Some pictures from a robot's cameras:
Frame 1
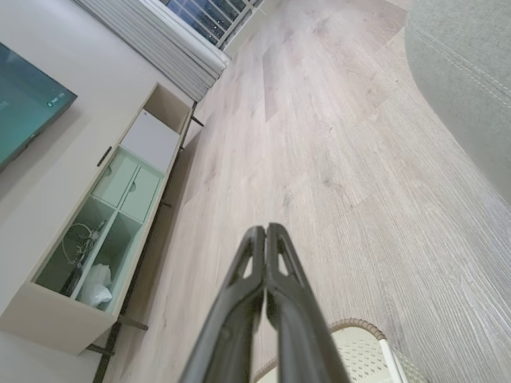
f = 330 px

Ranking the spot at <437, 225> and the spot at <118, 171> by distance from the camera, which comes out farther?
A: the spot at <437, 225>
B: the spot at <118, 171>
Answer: B
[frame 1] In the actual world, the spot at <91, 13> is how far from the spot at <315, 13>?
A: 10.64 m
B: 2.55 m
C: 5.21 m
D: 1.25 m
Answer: B
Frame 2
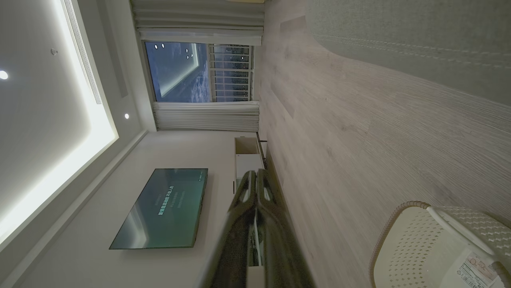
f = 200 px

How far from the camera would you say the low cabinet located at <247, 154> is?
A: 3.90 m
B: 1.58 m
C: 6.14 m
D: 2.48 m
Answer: D
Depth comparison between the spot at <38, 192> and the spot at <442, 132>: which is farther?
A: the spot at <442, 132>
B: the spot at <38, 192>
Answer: B
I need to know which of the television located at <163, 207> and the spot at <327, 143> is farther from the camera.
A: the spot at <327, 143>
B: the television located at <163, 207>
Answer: B
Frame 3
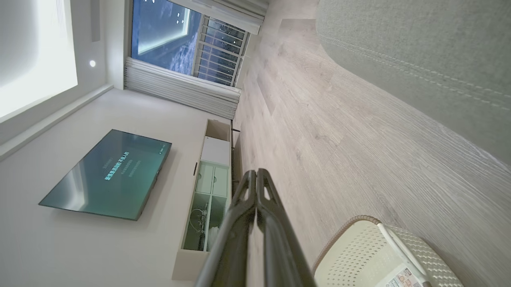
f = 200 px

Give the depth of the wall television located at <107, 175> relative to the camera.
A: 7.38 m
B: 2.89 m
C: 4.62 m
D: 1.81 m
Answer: D
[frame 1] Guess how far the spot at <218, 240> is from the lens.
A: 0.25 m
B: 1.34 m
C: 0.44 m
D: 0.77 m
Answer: B
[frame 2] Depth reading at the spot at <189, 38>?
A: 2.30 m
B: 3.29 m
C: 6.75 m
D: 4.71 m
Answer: B
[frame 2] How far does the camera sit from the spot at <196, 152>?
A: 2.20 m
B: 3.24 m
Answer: B
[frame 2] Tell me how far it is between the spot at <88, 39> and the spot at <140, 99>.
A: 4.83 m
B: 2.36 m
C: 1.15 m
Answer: C
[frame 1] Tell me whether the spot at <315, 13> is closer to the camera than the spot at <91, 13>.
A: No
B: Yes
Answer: B
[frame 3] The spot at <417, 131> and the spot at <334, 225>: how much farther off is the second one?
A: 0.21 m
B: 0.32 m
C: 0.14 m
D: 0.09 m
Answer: A
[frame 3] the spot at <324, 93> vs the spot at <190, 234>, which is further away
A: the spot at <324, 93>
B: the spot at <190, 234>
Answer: B
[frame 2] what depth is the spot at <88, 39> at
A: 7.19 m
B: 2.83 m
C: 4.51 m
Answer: B
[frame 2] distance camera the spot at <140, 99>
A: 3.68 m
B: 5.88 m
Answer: A
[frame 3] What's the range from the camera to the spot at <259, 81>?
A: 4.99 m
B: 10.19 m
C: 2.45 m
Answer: C
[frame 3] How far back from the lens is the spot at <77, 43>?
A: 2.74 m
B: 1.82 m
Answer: A
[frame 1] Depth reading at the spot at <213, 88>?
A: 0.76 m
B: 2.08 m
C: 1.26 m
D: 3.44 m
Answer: D
